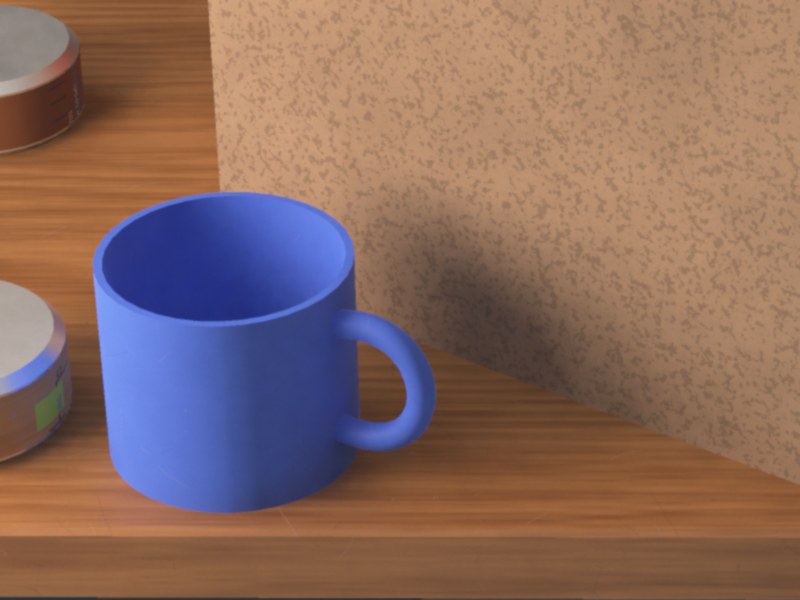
> Please report the distance between the lens and the mug seen at [247, 377]. Give it in inches.
37.1 in, roughly.
> Quick one: depth of the spot at pixel [87, 7] (inches)?
Somewhere near 51.7 in.
> In this picture, how far from the camera is the spot at pixel [217, 102] (inches)?
Looks like 42.1 in.
> I'm wondering how far the spot at pixel [621, 319] is from the mug seen at [247, 377]. Give it in inches.
approx 5.5 in
> How far is the spot at pixel [369, 198] from me, looking through this camera (inches)?
It's about 41.1 in away.
> the depth at the spot at pixel [213, 179] (inches)?
Depth: 46.2 in.
> Work out how far the spot at pixel [766, 246] is from the camera's viewpoint. Give it in inches.
The spot at pixel [766, 246] sits about 37.0 in away.
